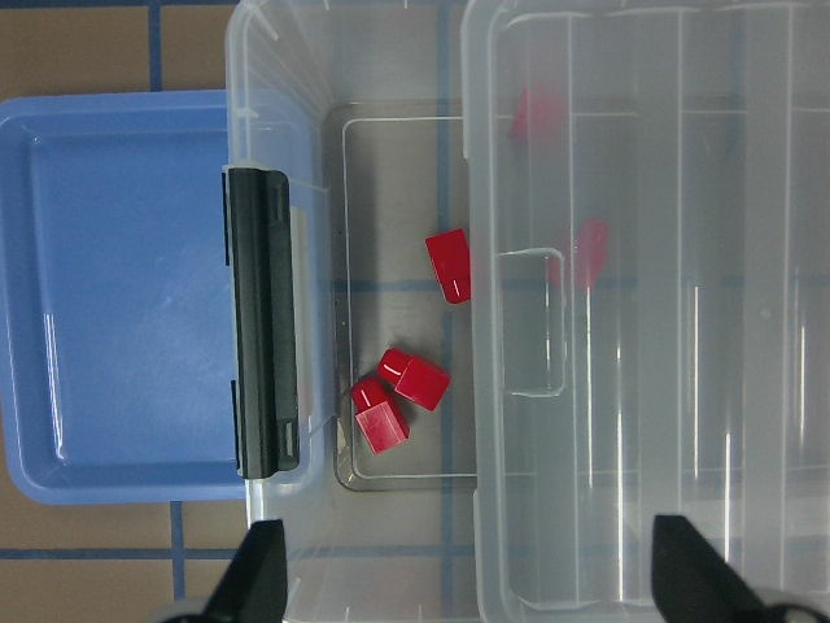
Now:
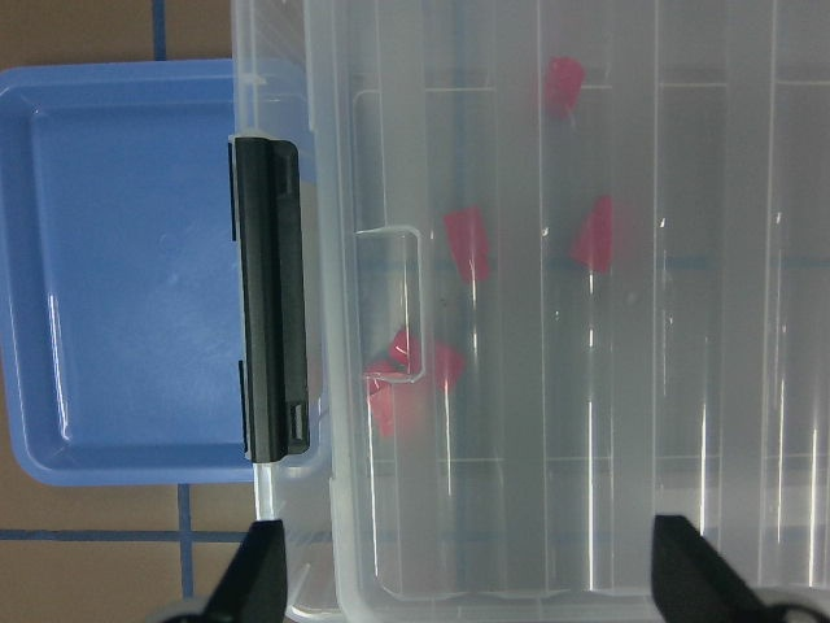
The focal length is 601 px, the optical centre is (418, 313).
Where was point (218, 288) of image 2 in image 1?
[211, 309]
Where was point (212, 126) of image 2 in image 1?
[206, 153]
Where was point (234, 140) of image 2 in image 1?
[227, 171]
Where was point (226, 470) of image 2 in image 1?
[218, 487]
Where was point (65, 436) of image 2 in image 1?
[60, 456]
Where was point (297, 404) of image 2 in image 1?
[288, 421]
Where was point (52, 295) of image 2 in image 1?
[48, 314]
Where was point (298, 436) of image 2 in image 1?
[289, 453]
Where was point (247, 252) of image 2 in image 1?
[239, 275]
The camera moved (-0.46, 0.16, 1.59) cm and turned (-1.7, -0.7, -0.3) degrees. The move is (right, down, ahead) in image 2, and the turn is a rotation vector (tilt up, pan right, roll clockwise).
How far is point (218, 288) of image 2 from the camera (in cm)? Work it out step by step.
In image 1: (211, 309)
Lens distortion: small
With the camera's turn undone = (211, 309) rotated by (1.7, 0.7, 0.3) degrees = (219, 290)
Shift in y = 290 - 288 = 2 px, too small to triangulate
Depth by eye ~ 50.1 cm
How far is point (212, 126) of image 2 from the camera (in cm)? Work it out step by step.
In image 1: (206, 153)
Lens distortion: small
With the camera's turn undone = (206, 153) rotated by (1.7, 0.7, 0.3) degrees = (213, 133)
Shift in y = 133 - 126 = 7 px, too small to triangulate
Depth by eye ~ 48.6 cm
